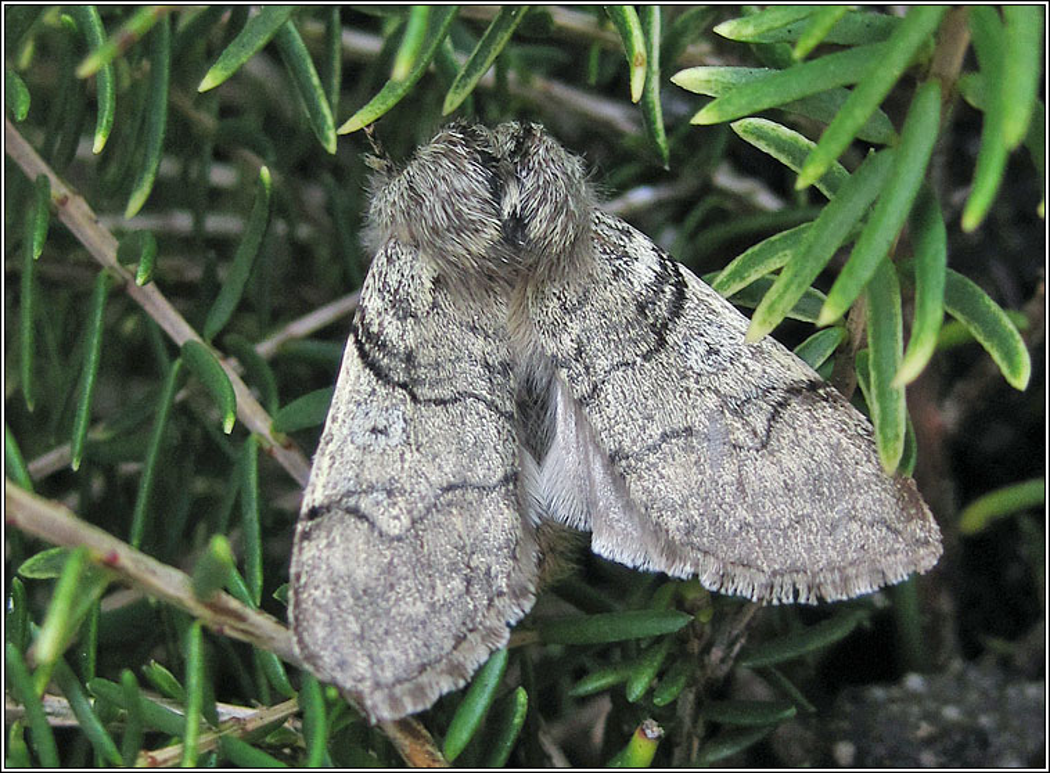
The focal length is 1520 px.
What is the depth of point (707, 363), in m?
0.073
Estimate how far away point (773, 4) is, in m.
0.060
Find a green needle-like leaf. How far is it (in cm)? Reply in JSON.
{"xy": [890, 202], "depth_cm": 5.7}
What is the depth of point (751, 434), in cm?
7.0
